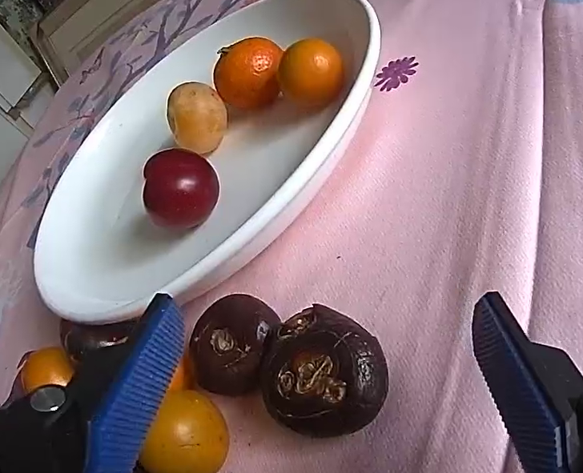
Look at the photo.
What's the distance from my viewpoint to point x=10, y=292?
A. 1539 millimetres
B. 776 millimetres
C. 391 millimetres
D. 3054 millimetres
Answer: C
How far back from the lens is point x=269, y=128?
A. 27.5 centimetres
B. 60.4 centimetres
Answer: A
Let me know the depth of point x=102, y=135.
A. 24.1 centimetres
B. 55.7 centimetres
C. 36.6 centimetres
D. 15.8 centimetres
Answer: C
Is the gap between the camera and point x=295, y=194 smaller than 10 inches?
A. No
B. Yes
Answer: B
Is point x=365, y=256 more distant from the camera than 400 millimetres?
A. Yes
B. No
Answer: B
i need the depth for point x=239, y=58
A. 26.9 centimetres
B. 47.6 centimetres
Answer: A
